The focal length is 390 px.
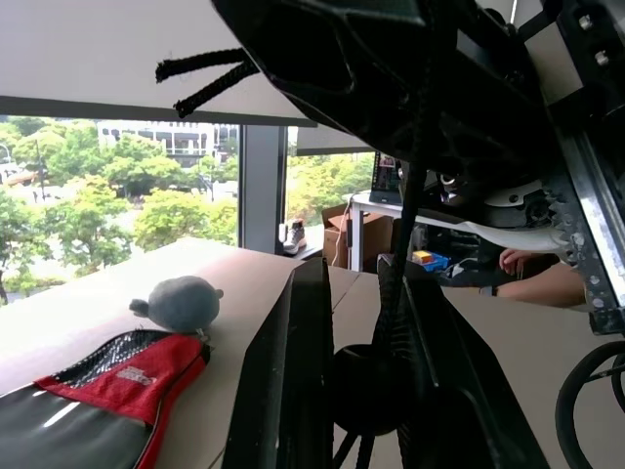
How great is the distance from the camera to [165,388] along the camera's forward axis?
321 millimetres

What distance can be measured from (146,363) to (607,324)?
1.127 feet

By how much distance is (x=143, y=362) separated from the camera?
343 millimetres

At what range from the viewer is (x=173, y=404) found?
1.059 feet

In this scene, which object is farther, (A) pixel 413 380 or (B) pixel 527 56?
(B) pixel 527 56

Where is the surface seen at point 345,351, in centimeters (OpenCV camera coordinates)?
(0.6, 2.1, 7.0)

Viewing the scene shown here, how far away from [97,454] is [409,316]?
28.5cm

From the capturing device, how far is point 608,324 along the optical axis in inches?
3.55

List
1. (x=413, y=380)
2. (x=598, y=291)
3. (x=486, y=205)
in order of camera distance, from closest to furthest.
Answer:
(x=413, y=380) < (x=598, y=291) < (x=486, y=205)

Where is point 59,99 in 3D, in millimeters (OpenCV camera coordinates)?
(-463, -249, 697)

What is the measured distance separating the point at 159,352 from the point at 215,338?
7.5cm

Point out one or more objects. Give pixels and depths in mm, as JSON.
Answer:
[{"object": "round dark-grey-and-red case", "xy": [98, 391], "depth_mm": 309}]

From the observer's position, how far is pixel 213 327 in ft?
1.441

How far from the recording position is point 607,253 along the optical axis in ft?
0.296

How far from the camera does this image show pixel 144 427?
11.22 inches

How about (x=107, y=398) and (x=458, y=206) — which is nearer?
(x=458, y=206)

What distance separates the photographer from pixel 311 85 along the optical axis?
0.218 feet
